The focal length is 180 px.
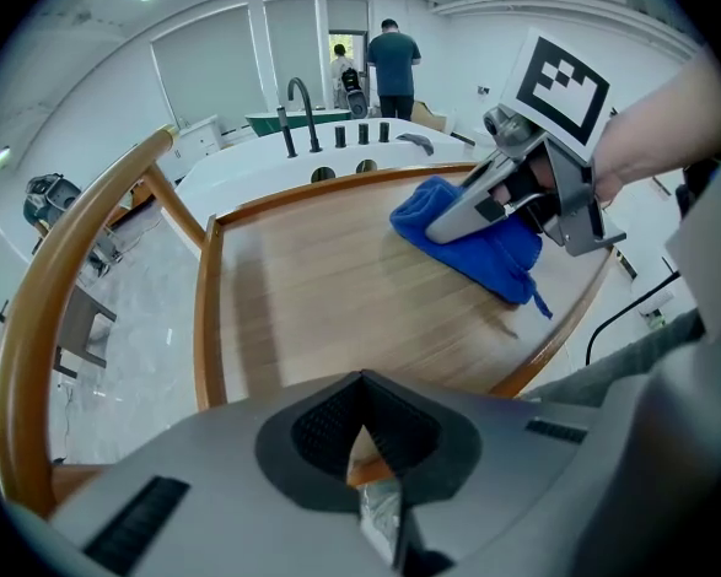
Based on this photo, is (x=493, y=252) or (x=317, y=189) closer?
(x=493, y=252)

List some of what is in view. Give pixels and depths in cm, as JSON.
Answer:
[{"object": "white counter", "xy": [251, 166], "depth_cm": 60.0}, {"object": "black tap", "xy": [308, 117], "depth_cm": 51.3}, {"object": "cloth", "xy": [491, 260], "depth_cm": 14.4}]

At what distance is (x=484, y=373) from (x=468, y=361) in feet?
0.056

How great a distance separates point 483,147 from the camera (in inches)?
79.74

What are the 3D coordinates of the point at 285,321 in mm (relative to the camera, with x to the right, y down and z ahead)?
(-63, 28, 149)

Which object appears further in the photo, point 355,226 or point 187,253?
point 187,253

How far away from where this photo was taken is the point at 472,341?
0.139m

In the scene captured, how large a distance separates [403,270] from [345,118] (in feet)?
8.260

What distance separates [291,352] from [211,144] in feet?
11.329

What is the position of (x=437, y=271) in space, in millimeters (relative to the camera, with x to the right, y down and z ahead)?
(76, -16, 174)

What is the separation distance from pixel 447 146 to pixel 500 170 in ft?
3.220

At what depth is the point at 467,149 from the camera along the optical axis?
7.918ft

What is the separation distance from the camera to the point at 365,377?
0.339 ft

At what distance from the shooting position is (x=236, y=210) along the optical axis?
0.204m

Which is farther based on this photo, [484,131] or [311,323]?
[484,131]

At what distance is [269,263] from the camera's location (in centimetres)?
17.8

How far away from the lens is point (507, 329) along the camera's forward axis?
14.3 cm

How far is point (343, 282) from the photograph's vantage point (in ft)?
0.550
